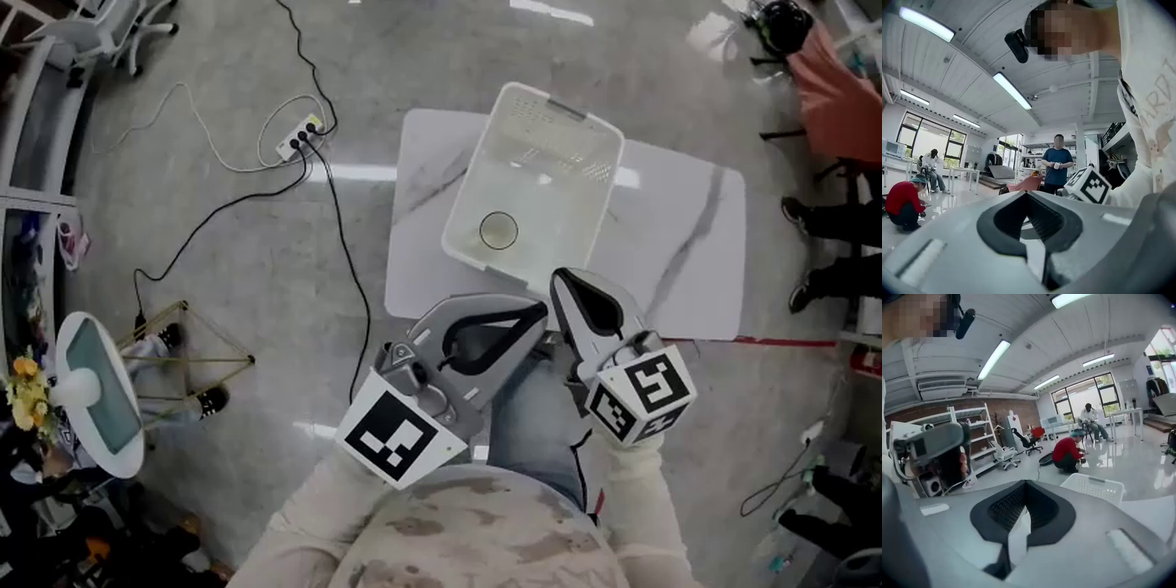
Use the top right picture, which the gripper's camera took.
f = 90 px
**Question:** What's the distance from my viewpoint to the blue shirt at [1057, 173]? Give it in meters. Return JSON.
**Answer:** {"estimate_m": 1.61}

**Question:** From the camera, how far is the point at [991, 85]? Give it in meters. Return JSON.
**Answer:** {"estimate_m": 1.81}

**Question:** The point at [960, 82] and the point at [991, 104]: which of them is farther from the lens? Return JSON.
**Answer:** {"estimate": "point at [991, 104]"}

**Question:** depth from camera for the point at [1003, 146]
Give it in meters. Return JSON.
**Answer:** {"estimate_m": 6.13}

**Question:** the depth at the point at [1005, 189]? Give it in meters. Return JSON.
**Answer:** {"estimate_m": 2.06}

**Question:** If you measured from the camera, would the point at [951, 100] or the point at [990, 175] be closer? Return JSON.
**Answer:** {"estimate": "point at [951, 100]"}

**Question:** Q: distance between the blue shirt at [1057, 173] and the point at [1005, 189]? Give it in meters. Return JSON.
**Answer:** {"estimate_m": 1.38}

